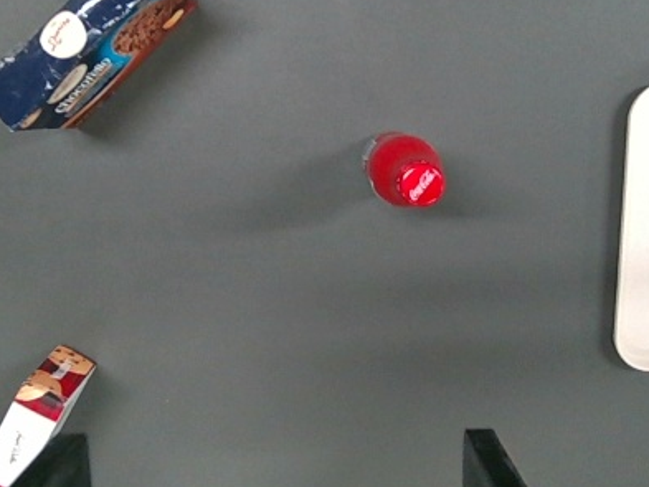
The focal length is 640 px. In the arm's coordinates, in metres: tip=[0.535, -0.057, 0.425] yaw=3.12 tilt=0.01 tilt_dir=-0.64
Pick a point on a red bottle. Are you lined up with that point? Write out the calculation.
Red bottle: pixel (403, 165)
Going straight down, the gripper lands at: (307, 213)
Error right in the picture ~ 0.066 m
Error up in the picture ~ 0.052 m
Picture right, in the arm's axes = (cos(yaw), sin(yaw)) = (cos(3.12), sin(3.12)) = (-1.000, 0.022)
Picture up, in the arm's axes = (-sin(yaw), cos(yaw)) = (-0.022, -1.000)
Move = error right * picture right + error up * picture up = 0.066 * (-1.000, 0.022) + 0.052 * (-0.022, -1.000) = (-0.067, -0.051) m
Goal = tip + move = (0.535, -0.057) + (-0.067, -0.051) = (0.468, -0.108) m
Length of the move = sqrt((-0.067)**2 + (-0.051)**2) = 0.084 m
Lined up (within 0.02 m)? 0.084 >= 0.02, so no
